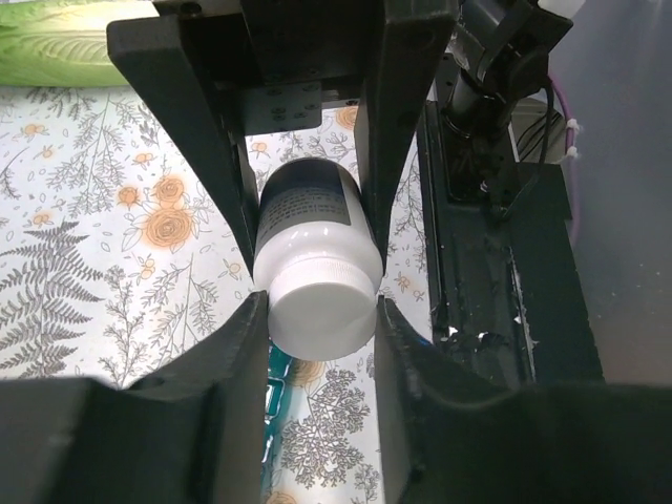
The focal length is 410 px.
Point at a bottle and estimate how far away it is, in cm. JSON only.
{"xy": [318, 263], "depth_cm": 13.6}
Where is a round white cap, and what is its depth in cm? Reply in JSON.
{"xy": [320, 298], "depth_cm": 13.4}
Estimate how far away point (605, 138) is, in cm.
42.3
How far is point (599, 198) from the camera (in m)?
0.391
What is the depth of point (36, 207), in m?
0.385
